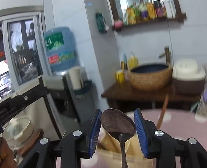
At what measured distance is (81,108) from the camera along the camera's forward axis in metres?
1.039

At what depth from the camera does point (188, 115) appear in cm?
43.1

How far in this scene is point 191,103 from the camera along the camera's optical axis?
59.9 cm

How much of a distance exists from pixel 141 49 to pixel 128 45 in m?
0.162

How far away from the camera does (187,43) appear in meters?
0.806

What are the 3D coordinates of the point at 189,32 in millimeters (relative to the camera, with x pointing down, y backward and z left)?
(-485, -751, -778)

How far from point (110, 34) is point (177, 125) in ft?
3.433

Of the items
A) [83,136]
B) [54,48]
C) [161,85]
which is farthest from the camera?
[54,48]

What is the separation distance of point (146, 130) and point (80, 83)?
849 mm

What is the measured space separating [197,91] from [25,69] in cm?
146.7

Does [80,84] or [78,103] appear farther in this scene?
[78,103]

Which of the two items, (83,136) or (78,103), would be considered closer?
(83,136)

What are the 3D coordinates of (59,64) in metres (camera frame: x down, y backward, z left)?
(-0.161, -0.929, 0.384)

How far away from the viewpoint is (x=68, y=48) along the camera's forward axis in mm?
933

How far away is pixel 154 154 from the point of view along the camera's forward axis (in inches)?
2.37

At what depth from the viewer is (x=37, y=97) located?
15.6 cm

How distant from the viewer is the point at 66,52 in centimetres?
91.5

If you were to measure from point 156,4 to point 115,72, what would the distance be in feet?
2.650

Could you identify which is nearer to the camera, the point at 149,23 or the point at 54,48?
the point at 54,48

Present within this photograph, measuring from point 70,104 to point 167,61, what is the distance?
3.168 feet

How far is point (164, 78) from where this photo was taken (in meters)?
0.728

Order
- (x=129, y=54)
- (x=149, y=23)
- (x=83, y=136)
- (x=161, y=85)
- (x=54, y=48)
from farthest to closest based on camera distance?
1. (x=129, y=54)
2. (x=149, y=23)
3. (x=54, y=48)
4. (x=161, y=85)
5. (x=83, y=136)

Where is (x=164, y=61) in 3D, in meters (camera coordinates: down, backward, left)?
(-0.227, -1.007, -0.600)
